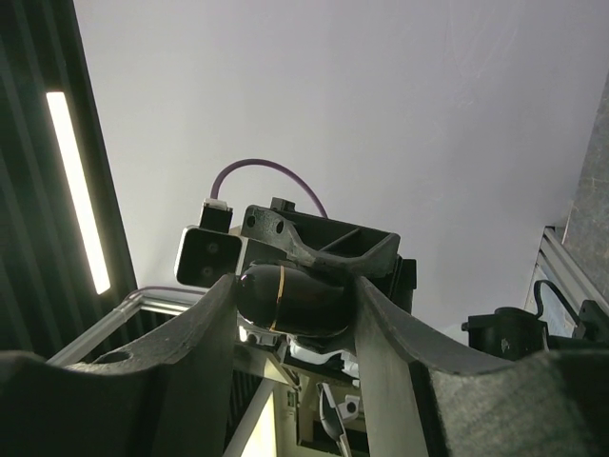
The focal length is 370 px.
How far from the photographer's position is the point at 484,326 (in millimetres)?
421

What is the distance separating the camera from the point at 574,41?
0.55 meters

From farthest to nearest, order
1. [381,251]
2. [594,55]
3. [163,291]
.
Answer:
[163,291]
[594,55]
[381,251]

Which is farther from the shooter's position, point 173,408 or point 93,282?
point 93,282

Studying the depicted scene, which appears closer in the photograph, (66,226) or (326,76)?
(326,76)

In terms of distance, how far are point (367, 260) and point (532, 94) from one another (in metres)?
0.59

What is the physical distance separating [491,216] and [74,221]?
226.6cm

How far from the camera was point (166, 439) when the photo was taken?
0.213ft

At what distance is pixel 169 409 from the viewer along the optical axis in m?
0.06

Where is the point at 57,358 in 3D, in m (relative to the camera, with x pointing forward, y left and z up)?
(0.773, 0.515, -0.271)

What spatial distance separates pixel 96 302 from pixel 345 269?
2.64 meters

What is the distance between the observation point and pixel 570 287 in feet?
1.74

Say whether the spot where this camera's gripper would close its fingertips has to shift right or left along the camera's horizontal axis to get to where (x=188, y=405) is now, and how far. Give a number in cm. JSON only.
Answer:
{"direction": "left", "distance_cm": 2.1}

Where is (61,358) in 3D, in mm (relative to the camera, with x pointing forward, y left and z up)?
(776, 510, -272)

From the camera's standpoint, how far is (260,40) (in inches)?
26.06

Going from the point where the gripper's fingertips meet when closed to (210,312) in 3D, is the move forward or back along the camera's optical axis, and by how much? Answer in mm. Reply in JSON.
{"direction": "back", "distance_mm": 49}

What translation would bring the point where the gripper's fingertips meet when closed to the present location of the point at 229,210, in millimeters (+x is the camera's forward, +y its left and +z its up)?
(130, 53, 35)

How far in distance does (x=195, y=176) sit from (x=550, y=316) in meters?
0.71

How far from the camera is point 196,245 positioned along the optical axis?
0.881ft

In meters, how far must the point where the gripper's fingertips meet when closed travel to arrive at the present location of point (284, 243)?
0.05

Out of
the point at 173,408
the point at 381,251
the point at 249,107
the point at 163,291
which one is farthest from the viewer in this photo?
the point at 163,291

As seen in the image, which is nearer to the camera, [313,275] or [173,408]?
[173,408]

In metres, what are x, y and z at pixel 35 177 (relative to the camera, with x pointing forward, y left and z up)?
(1.925, 1.398, 0.271)

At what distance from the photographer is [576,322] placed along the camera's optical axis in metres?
0.48

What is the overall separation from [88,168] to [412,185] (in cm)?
222.6

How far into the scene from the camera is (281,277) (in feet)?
0.42

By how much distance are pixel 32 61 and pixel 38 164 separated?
0.52 meters
